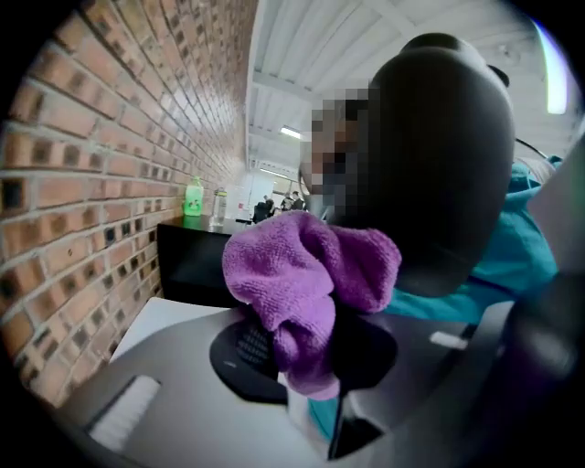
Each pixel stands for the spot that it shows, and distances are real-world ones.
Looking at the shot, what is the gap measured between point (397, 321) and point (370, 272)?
0.110 ft

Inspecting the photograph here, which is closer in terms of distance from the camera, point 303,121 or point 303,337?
point 303,337

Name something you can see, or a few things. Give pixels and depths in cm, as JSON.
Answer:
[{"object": "bunched purple cloth", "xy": [307, 270], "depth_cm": 8.3}]

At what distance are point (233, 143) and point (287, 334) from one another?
2.058m

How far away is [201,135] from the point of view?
62.1cm

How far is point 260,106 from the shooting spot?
6.502ft

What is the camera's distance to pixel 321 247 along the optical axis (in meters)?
0.090

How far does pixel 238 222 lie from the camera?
0.756 metres

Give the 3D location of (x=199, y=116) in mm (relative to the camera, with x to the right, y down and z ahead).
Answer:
(-494, -597, 507)

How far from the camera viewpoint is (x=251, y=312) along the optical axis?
0.078 meters

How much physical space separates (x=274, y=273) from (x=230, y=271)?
3.0 cm

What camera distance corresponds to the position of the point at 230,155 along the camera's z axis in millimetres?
1580

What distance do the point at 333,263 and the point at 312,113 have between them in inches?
111.88

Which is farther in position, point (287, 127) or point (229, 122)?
point (287, 127)

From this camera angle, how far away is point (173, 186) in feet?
1.611

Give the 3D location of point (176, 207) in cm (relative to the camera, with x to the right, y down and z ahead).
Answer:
(-59.2, -11.7, 56.6)

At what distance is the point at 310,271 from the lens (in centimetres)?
8.3

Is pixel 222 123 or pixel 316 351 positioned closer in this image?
pixel 316 351
